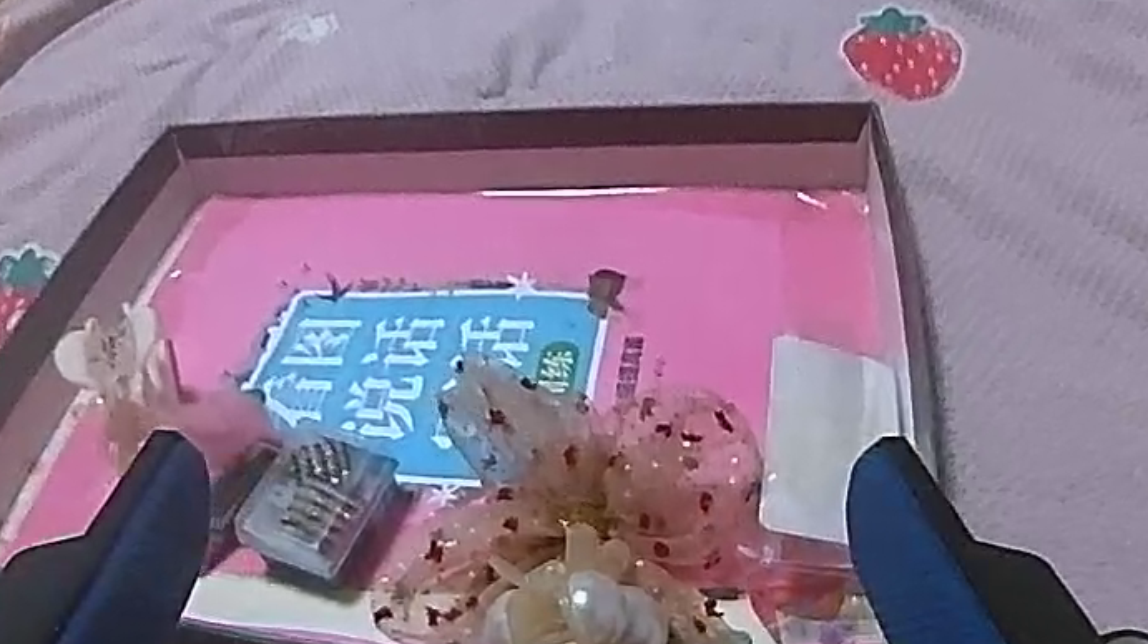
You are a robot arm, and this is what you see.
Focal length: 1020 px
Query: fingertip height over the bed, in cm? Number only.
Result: 14.3
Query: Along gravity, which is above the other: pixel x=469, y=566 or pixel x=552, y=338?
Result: pixel x=469, y=566
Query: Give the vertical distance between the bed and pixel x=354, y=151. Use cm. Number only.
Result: 1.8
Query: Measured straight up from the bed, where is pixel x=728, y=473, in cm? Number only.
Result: 3.2
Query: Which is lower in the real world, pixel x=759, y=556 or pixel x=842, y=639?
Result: pixel x=842, y=639
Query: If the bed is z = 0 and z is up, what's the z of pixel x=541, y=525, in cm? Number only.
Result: 2.5
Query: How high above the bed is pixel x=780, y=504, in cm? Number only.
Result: 2.5
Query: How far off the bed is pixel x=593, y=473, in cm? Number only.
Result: 3.2
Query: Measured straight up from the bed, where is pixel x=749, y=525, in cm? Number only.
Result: 2.3
